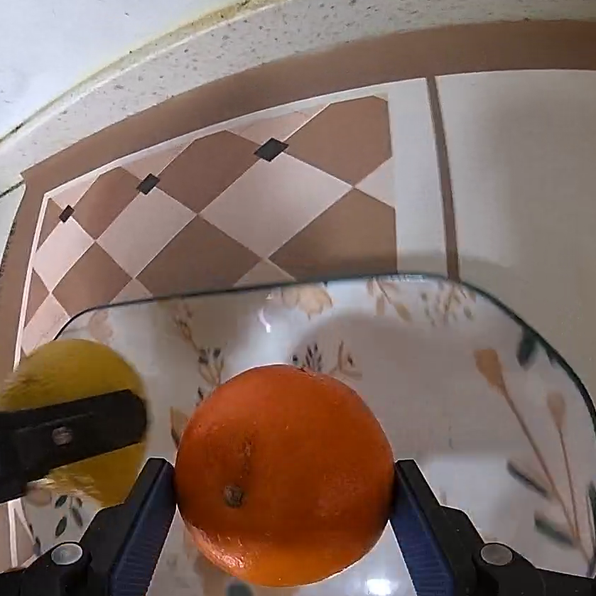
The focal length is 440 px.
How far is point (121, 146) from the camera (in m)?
0.257
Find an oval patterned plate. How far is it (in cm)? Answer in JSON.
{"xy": [469, 396], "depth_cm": 13.7}
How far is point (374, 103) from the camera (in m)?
0.180
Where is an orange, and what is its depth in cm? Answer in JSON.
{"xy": [284, 460], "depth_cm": 9.3}
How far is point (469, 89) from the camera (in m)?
0.159
